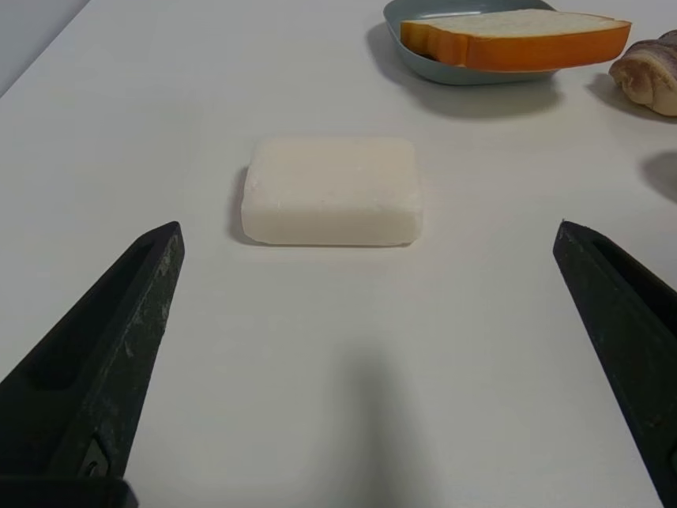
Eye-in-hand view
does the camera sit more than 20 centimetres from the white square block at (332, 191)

Yes.

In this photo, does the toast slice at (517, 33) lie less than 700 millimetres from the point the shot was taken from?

Yes.

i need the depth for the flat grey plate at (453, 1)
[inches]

Roughly 16.6 inches.

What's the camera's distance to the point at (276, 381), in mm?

Roughly 197 millimetres.

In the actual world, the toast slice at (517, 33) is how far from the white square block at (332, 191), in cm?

Roughly 14.7 centimetres.

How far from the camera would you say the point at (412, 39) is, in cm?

Roughly 36.1 centimetres.

